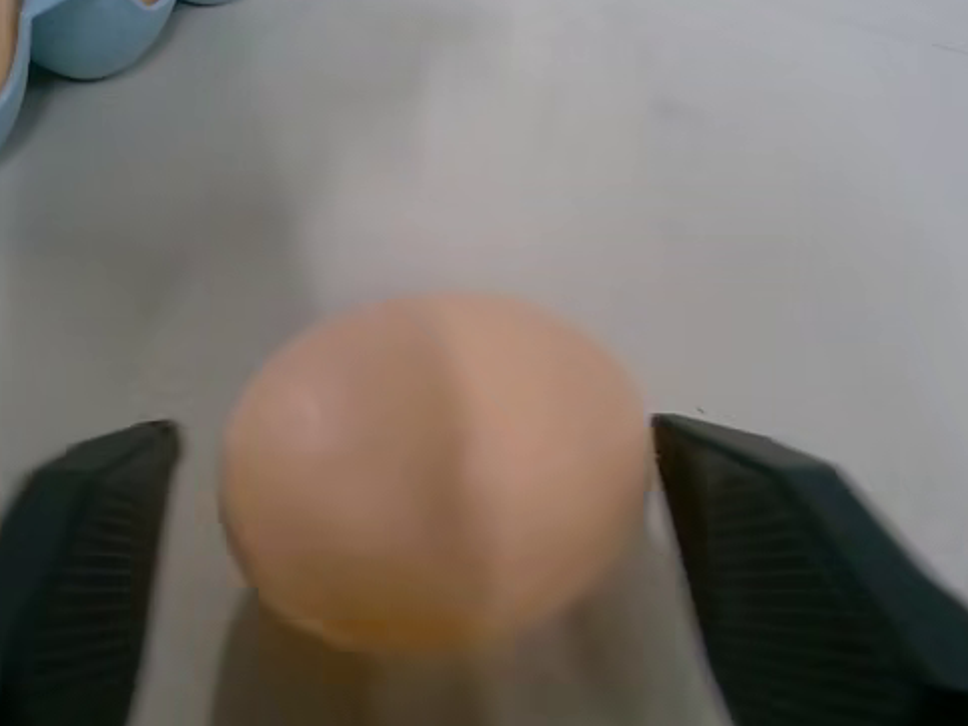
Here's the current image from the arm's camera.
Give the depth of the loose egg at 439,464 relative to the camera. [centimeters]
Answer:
8.5 centimeters
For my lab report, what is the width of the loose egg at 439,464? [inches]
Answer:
2.0 inches
